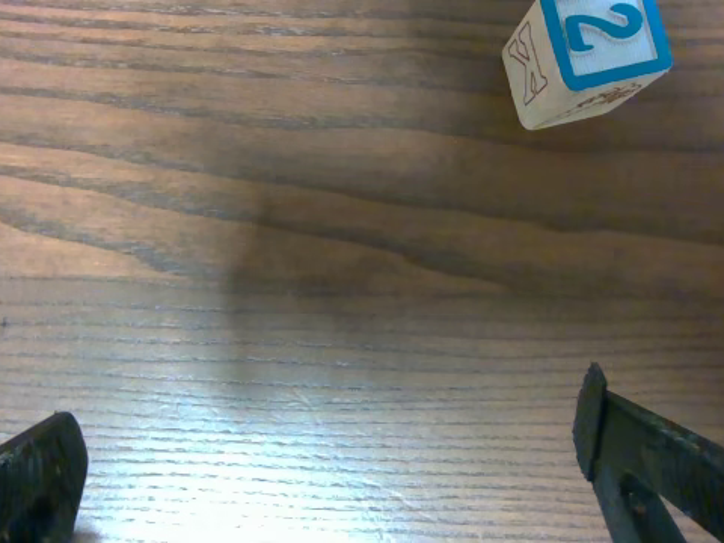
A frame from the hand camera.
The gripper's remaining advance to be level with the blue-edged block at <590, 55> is 7 centimeters.
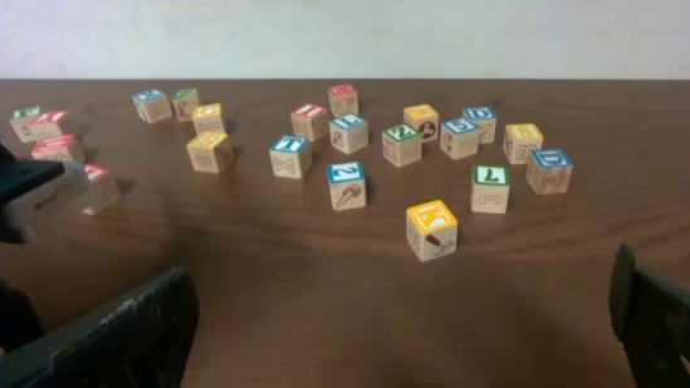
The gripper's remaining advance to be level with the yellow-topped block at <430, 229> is 18 centimeters.
